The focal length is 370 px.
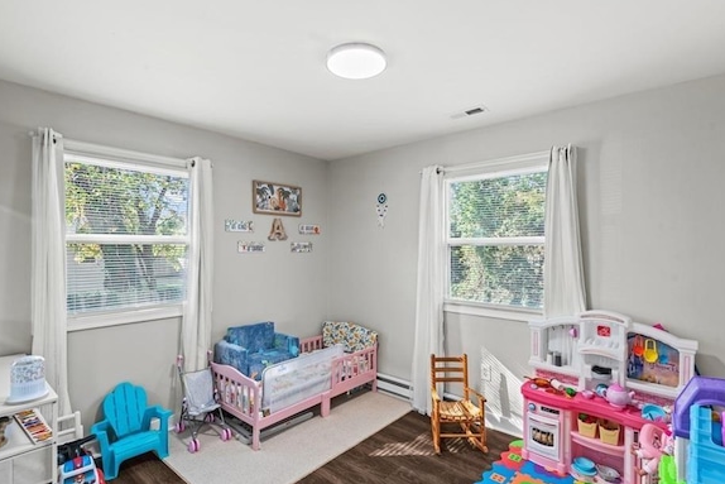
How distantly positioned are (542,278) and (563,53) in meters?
1.66

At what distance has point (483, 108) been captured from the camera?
280 cm

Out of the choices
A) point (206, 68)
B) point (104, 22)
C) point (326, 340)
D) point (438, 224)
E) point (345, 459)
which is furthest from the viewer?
point (326, 340)

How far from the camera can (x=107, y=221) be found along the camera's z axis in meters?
2.86

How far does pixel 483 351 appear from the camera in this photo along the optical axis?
3214 mm

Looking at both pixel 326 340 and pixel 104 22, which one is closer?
pixel 104 22

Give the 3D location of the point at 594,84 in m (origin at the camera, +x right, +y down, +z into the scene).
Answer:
(1.51, -1.03, 2.39)

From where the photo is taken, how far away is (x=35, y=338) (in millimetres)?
2393

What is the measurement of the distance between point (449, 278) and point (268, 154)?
88.2 inches

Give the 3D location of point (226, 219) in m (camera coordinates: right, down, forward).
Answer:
(-1.28, -0.21, 3.51)

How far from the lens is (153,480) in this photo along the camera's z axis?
95.1 inches

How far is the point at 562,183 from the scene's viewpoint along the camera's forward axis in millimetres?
2702

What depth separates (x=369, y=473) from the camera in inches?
98.1

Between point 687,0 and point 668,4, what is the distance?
7cm

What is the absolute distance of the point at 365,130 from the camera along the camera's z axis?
335 centimetres

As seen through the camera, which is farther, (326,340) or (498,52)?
(326,340)

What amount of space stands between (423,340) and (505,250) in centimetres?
113

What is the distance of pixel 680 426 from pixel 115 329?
3.40 m

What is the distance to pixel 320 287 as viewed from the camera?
4.44 meters

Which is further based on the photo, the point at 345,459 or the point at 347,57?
the point at 345,459

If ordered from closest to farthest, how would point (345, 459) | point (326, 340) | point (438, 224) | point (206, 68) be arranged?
point (206, 68)
point (345, 459)
point (438, 224)
point (326, 340)

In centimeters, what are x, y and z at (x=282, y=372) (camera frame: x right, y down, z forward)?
(-65, 106, 299)

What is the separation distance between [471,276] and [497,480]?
5.30 ft
